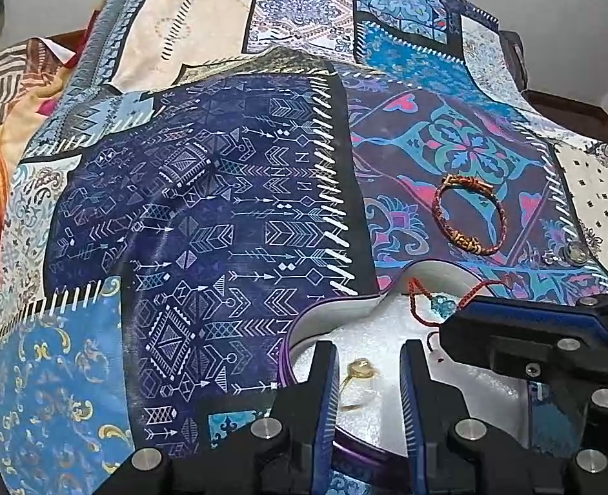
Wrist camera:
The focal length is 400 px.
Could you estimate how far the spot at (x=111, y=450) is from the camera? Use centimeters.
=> 16.5
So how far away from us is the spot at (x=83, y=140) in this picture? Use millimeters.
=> 293
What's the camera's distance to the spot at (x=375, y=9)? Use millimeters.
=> 606
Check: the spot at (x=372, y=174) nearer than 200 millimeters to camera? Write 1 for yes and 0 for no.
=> 0
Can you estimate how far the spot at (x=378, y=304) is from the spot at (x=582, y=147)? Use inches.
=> 15.3
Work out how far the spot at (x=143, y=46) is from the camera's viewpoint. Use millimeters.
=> 434
